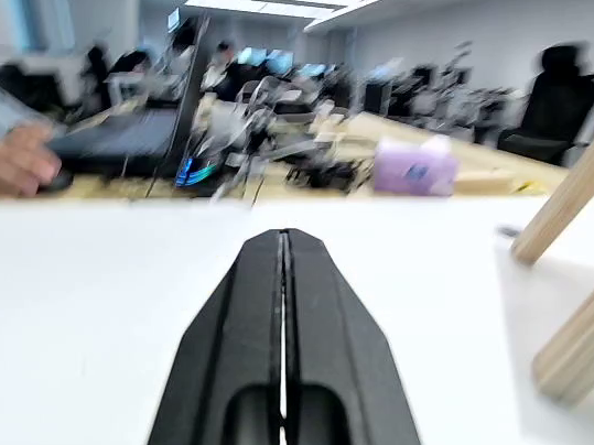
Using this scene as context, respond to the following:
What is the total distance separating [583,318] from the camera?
0.636ft

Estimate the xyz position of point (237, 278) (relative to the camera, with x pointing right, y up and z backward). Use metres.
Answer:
(-0.013, -0.012, -0.070)

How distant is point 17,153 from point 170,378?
21.04 inches

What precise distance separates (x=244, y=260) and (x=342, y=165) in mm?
548

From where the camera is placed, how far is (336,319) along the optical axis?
62 mm

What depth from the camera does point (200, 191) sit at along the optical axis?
1.618 feet

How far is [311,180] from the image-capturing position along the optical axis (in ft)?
1.958

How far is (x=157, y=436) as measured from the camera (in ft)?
0.159

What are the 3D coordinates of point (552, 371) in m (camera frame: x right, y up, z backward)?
(0.159, -0.093, -0.210)

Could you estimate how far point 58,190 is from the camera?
47.5cm

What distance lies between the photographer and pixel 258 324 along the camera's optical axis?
61 mm

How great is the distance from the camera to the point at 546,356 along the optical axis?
0.224 m

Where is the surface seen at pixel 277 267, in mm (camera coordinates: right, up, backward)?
(-5, -10, -75)

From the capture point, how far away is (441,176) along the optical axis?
0.547 meters
